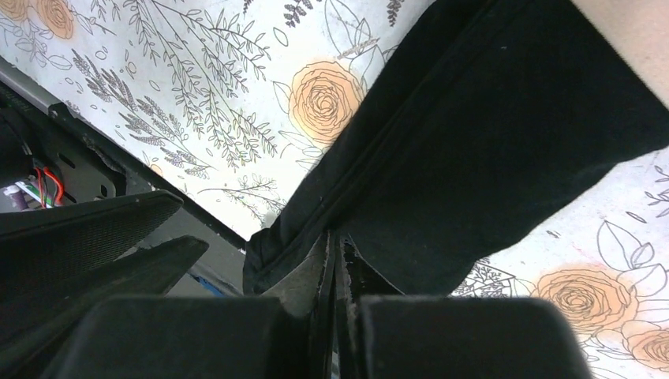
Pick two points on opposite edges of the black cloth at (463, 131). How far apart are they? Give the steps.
Real size ~ 20.2 cm
Edge pixels: (243, 280), (603, 38)
Size in the image = sqrt((603 - 243)**2 + (280 - 38)**2) = 434 px
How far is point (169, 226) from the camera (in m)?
0.250
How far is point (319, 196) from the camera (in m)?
0.160
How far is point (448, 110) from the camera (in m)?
0.116
